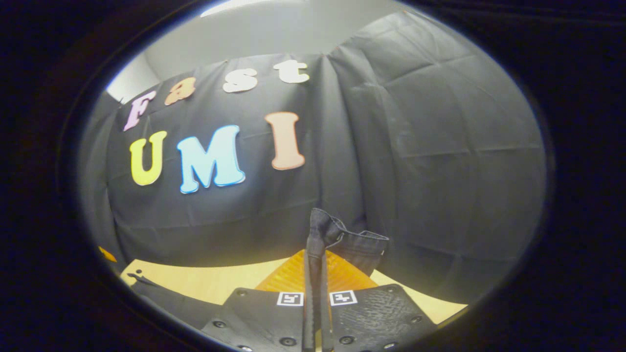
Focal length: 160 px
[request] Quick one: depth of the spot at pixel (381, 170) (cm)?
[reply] 71.3
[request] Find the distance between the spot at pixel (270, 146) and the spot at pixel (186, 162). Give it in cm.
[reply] 46.6
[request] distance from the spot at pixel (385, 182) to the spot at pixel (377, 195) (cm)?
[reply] 9.4
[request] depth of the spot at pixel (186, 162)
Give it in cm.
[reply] 60.0
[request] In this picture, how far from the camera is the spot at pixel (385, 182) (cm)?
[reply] 69.3
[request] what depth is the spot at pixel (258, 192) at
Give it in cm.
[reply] 71.9
